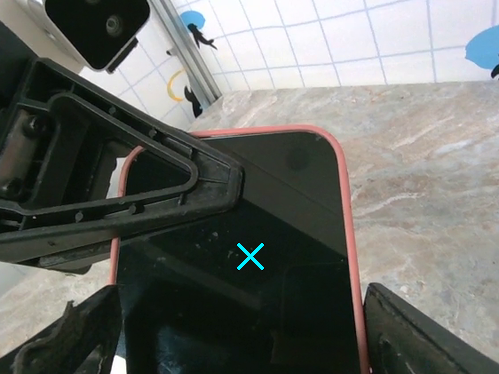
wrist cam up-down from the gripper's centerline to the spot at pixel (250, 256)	0.014 m up.
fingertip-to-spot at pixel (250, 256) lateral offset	0.002 m right.
